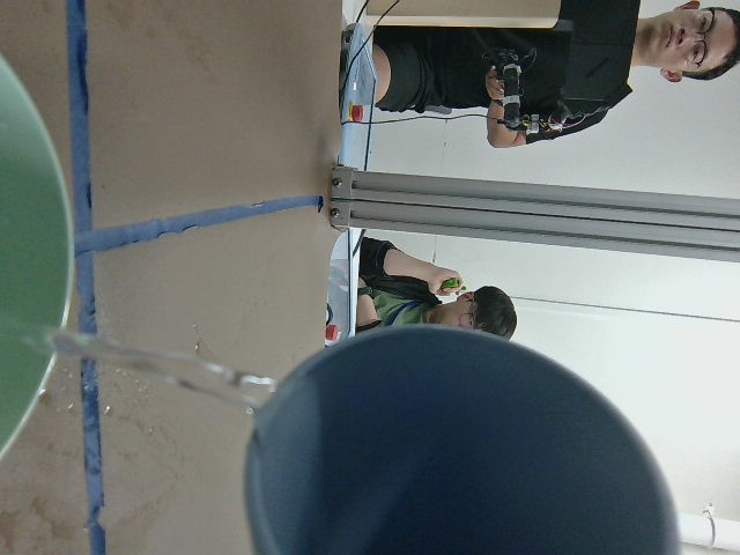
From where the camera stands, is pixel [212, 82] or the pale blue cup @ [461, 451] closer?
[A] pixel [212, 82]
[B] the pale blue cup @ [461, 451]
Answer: [B] the pale blue cup @ [461, 451]
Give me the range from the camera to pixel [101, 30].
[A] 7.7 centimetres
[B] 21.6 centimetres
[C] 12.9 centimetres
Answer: [B] 21.6 centimetres
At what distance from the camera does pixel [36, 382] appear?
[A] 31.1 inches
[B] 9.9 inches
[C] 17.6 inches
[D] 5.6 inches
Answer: [D] 5.6 inches
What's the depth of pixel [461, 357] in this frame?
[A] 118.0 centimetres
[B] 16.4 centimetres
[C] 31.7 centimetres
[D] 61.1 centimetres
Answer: [B] 16.4 centimetres
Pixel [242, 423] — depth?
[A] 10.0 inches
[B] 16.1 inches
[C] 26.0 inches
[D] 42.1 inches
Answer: [B] 16.1 inches
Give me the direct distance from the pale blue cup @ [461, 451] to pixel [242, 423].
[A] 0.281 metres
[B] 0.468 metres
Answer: [A] 0.281 metres
